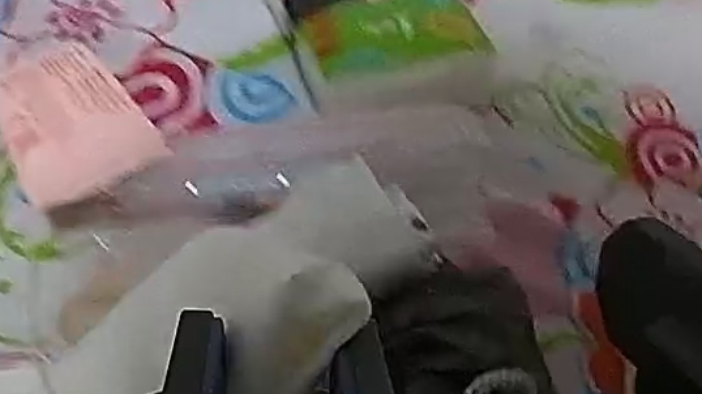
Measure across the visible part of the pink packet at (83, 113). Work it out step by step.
Physical size ≈ 3.9 cm
Opposite edges: (8, 156), (126, 89)
Apparent size = √((126 − 8)² + (156 − 89)²) = 136 px
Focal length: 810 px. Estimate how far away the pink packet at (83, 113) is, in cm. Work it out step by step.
Distance from the camera = focal length × physical size / apparent size = 810 × 3.9 / 136 = 23.2 cm
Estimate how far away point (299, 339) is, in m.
0.110
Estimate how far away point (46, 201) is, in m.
0.199
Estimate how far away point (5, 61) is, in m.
0.275
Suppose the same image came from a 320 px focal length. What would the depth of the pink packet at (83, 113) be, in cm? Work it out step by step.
Distance from the camera = focal length × physical size / apparent size = 320 × 3.9 / 136 = 9.2 cm
